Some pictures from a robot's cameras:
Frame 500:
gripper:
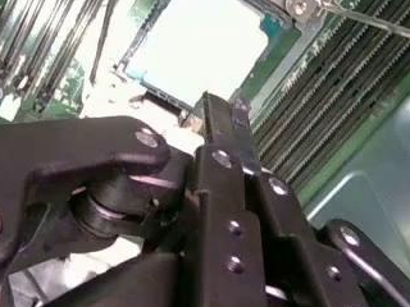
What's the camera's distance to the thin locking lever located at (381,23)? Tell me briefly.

Roughly 6.5 inches from the viewpoint.

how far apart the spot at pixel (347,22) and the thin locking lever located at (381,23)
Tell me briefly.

It comes to 1.9 inches.

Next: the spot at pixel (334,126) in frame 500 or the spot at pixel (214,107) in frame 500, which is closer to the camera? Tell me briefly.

That would be the spot at pixel (214,107) in frame 500.

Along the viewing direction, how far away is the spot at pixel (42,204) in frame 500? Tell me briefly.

Estimated at 3.7 inches.

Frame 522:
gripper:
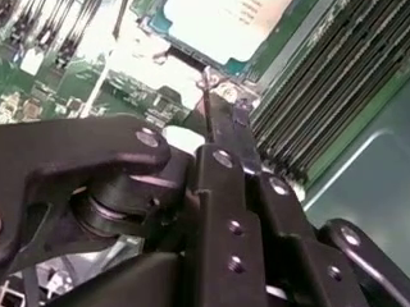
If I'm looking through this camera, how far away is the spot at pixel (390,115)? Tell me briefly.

9.4 inches from the camera.

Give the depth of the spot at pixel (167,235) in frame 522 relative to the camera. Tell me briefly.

I'd say 4.3 inches.

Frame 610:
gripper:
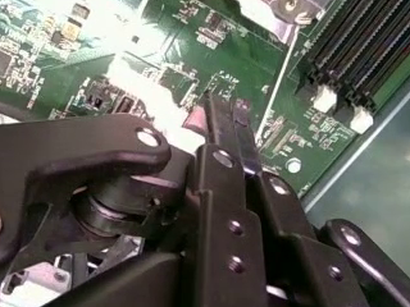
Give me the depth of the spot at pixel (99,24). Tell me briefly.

Looks like 8.4 inches.

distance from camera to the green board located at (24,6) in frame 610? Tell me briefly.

Close to 8.2 inches.

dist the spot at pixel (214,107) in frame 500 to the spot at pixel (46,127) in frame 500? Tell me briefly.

About 2.6 inches, straight-line.

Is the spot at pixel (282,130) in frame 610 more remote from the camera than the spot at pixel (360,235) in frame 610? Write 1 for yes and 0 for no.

1

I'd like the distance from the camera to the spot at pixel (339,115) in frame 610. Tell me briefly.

Depth: 8.7 inches.

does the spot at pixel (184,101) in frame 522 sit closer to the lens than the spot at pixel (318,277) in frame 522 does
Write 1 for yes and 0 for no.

0

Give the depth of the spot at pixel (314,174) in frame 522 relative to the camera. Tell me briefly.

Estimated at 10.1 inches.

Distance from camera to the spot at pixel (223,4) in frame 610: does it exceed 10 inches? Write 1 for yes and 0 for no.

0

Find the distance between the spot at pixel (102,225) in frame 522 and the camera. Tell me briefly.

Maybe 4.2 inches.

